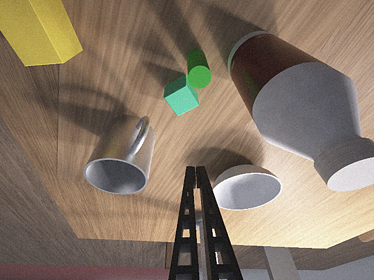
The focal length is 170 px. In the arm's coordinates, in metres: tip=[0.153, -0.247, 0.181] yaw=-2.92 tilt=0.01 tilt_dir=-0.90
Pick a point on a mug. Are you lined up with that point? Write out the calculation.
Mug: at (120, 150)
Where the gripper would land: (190, 99)
Gap right in the picture ≈ -0.088 m
Gap up in the picture ≈ -0.048 m
Picture right, in the arm's axes = (cos(yaw), sin(yaw)) = (cos(-2.92), sin(-2.92)) = (-0.976, -0.220)
Picture up, in the arm's axes = (-sin(yaw), cos(yaw)) = (0.220, -0.976)
Move = gap right × picture right + gap up × picture up = -0.088 × (-0.976, -0.220) + (-0.048) × (0.220, -0.976) = (0.075, 0.066) m
New position = tip + move = (0.153, -0.247) + (0.075, 0.066) = (0.228, -0.181) m
Length of the move = √(0.075² + 0.066²) = 0.100 m
Lined up (within 0.02 m)? 0.100 ≥ 0.02, so no
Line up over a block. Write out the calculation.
Block: at (181, 95)
Where the gripper would land: (190, 99)
Gap right in the picture ≈ -0.011 m
Gap up in the picture ≈ 0.005 m
Picture right, in the arm's axes = (cos(yaw), sin(yaw)) = (cos(-2.92), sin(-2.92)) = (-0.976, -0.220)
Picture up, in the arm's axes = (-sin(yaw), cos(yaw)) = (0.220, -0.976)
Move = gap right × picture right + gap up × picture up = -0.011 × (-0.976, -0.220) + 0.005 × (0.220, -0.976) = (0.012, -0.002) m
New position = tip + move = (0.153, -0.247) + (0.012, -0.002) = (0.165, -0.249) m
Length of the move = √(0.012² + (-0.002)²) = 0.012 m
Lined up before the move (within 0.02 m)? 0.012 < 0.02, so yes
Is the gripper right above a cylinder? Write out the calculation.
Cylinder: at (198, 69)
Where the gripper would land: (190, 99)
Gap right in the picture ≈ 0.007 m
Gap up in the picture ≈ 0.048 m
Picture right, in the arm's axes = (cos(yaw), sin(yaw)) = (cos(-2.92), sin(-2.92)) = (-0.976, -0.220)
Picture up, in the arm's axes = (-sin(yaw), cos(yaw)) = (0.220, -0.976)
Move = gap right × picture right + gap up × picture up = 0.007 × (-0.976, -0.220) + 0.048 × (0.220, -0.976) = (0.004, -0.048) m
New position = tip + move = (0.153, -0.247) + (0.004, -0.048) = (0.157, -0.295) m
Length of the move = √(0.004² + (-0.048)²) = 0.048 m
Lined up (within 0.02 m)? 0.048 ≥ 0.02, so no
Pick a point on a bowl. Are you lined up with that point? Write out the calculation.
Bowl: at (246, 187)
Where the gripper would land: (190, 99)
Gap right in the picture ≈ 0.141 m
Gap up in the picture ≈ -0.247 m
Picture right, in the arm's axes = (cos(yaw), sin(yaw)) = (cos(-2.92), sin(-2.92)) = (-0.976, -0.220)
Picture up, in the arm's axes = (-sin(yaw), cos(yaw)) = (0.220, -0.976)
Move = gap right × picture right + gap up × picture up = 0.141 × (-0.976, -0.220) + (-0.247) × (0.220, -0.976) = (-0.192, 0.210) m
New position = tip + move = (0.153, -0.247) + (-0.192, 0.210) = (-0.039, -0.037) m
Length of the move = √((-0.192)² + 0.210²) = 0.285 m
Lined up (within 0.02 m)? 0.285 ≥ 0.02, so no
